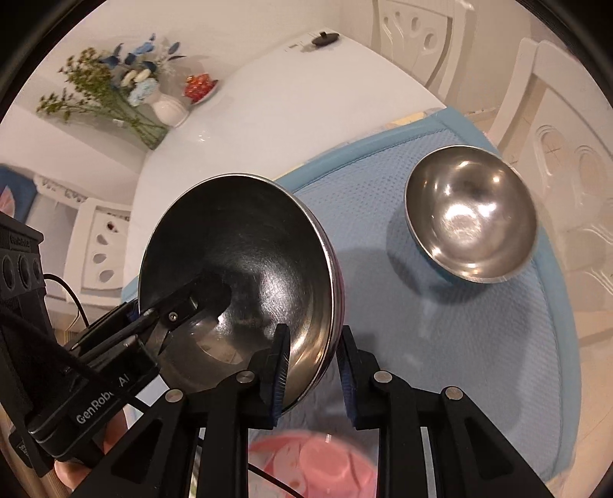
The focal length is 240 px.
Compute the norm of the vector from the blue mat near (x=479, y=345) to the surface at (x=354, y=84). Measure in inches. It comes to 15.4 in.
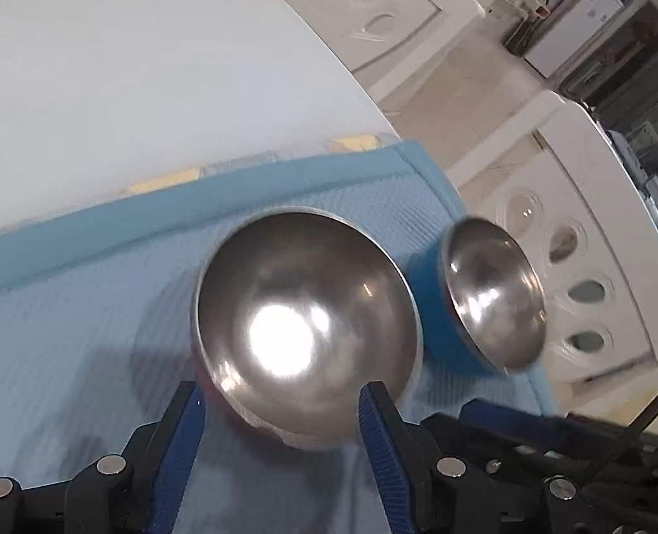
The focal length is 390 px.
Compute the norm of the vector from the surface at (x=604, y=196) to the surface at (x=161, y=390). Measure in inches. It comes to 16.8 in.
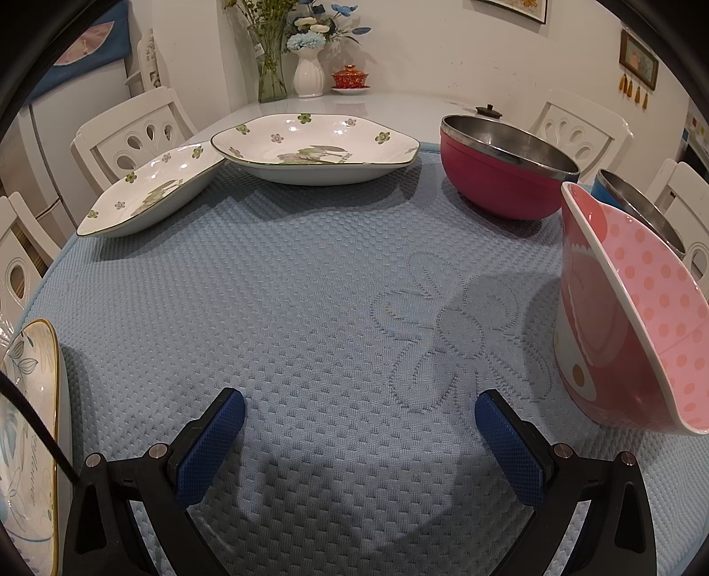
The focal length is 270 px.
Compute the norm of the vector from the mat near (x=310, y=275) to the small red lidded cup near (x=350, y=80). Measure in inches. It comes to 28.7 in.
